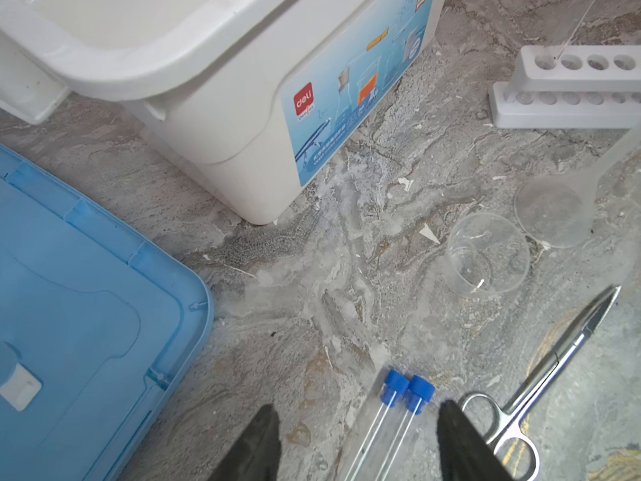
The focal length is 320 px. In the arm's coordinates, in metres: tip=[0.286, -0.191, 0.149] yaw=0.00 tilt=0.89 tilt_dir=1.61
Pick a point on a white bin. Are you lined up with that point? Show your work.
White bin: at (251, 48)
Going straight down, the gripper lands at: (363, 406)
Gap right in the image: about -0.042 m
Gap up in the image: about 0.130 m
Image right, in the arm's axes = (cos(yaw), sin(yaw)) = (cos(0.00), sin(0.00)) = (1.000, 0.000)
Image up, in the arm's axes = (-sin(yaw), cos(yaw)) = (0.000, 1.000)
Move = gap right * image right + gap up * image up = -0.042 * (1.000, 0.000) + 0.130 * (0.000, 1.000) = (-0.042, 0.130) m
Goal = tip + move = (0.286, -0.191) + (-0.042, 0.130) = (0.244, -0.061) m
Distance to move = sqrt((-0.042)^2 + 0.130^2) = 0.137 m
Lined up (within 0.02 m)? 0.137 >= 0.02, so no
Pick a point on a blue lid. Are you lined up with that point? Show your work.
Blue lid: at (61, 320)
Going straight down, the gripper lands at: (363, 406)
Gap right in the image: about -0.227 m
Gap up in the image: about 0.055 m
Image right, in the arm's axes = (cos(yaw), sin(yaw)) = (cos(0.00), sin(0.00)) = (1.000, 0.000)
Image up, in the arm's axes = (-sin(yaw), cos(yaw)) = (0.000, 1.000)
Move = gap right * image right + gap up * image up = -0.227 * (1.000, 0.000) + 0.055 * (0.000, 1.000) = (-0.227, 0.055) m
Goal = tip + move = (0.286, -0.191) + (-0.227, 0.055) = (0.059, -0.136) m
Distance to move = sqrt((-0.227)^2 + 0.055^2) = 0.234 m
Lined up (within 0.02 m)? 0.234 >= 0.02, so no
